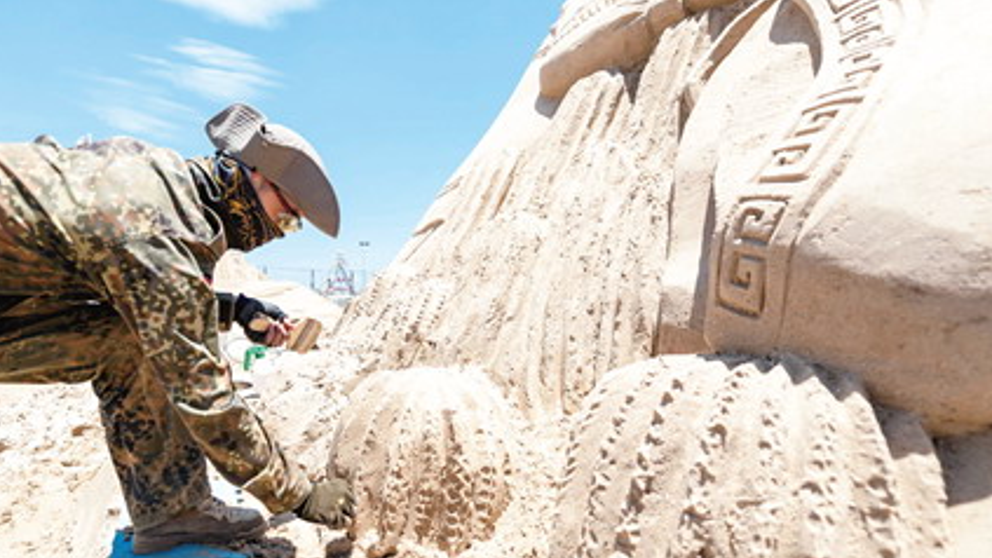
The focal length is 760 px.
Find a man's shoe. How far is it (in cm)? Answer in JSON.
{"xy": [202, 528], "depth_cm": 153.7}
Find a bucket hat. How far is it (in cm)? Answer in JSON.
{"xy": [277, 160], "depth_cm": 135.7}
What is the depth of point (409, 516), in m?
1.454
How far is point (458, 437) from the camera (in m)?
1.468
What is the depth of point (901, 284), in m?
0.958
